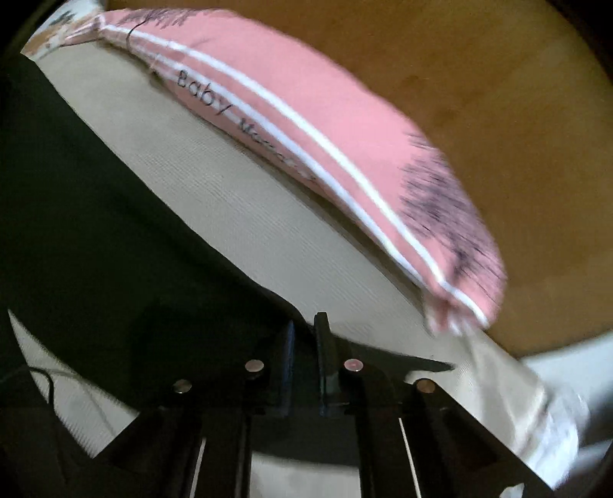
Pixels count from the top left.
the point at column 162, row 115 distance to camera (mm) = 204
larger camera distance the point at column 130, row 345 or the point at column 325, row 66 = point at column 325, row 66
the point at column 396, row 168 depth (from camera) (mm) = 211
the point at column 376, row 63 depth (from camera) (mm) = 229
